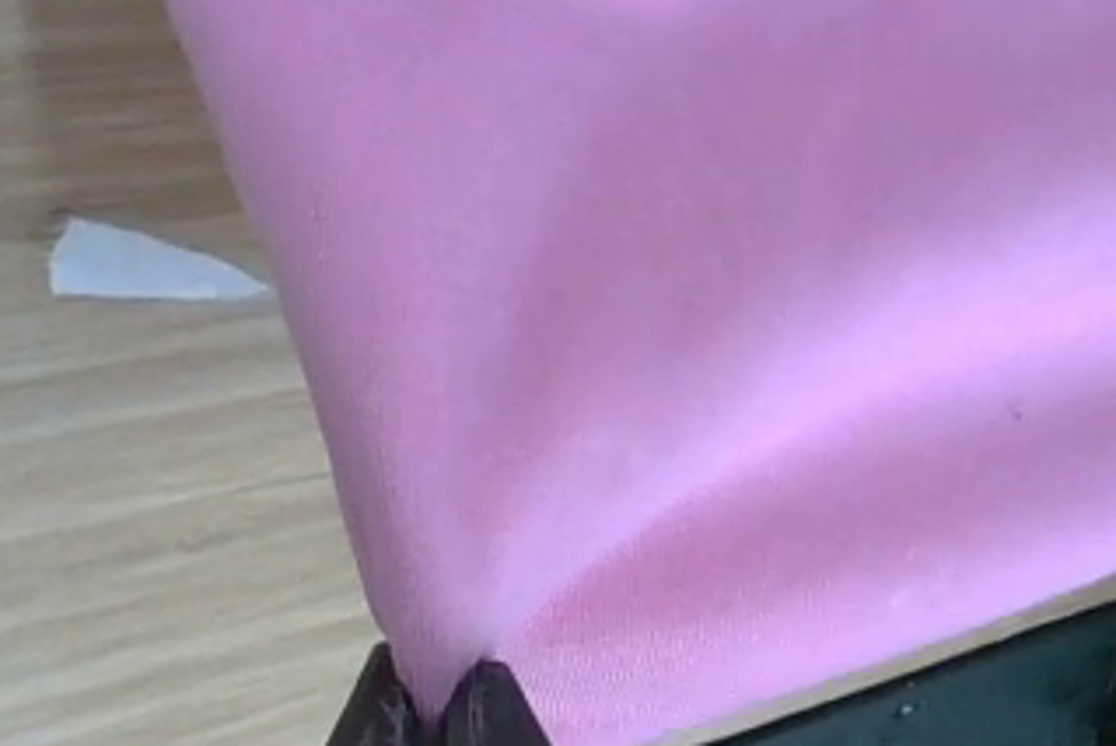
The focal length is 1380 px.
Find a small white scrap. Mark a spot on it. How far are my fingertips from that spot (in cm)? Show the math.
Where the fingertips would meet: at (441, 681), depth ≈ 14.9 cm
Small white scrap: at (99, 260), depth ≈ 21.2 cm
Ahead = object depth - fingertip depth = 21.2 - 14.9 = 6.3 cm
Right of the fingertips ≈ -5.4 cm
Down from the fingertips ≈ -5.7 cm
Distance = sqrt(ahead^2 + right^2 + down^2) = sqrt(6.3^2 + (-5.4)^2 + (-5.7)^2) = 10.1 cm
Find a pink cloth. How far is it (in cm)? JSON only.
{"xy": [869, 145], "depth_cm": 20.0}
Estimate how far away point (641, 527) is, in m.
0.171
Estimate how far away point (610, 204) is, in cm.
18.2
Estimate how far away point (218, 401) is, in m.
0.233
